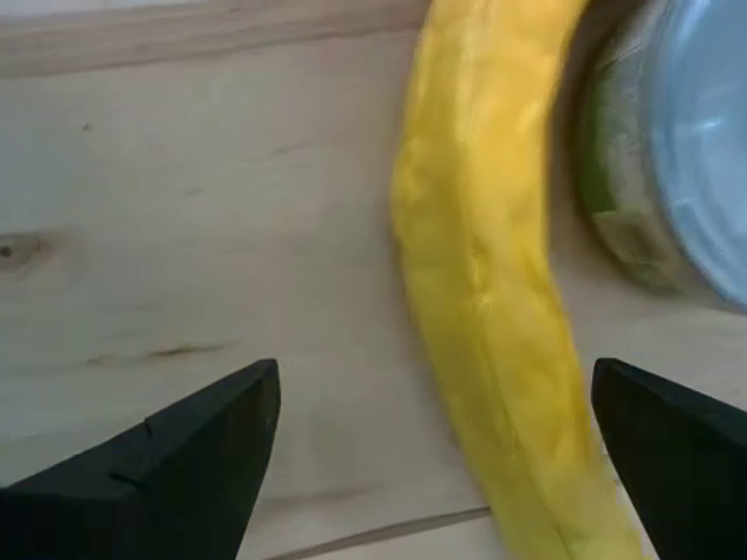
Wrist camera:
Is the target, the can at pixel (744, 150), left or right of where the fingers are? Right
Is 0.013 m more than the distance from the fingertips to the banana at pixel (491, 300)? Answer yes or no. No
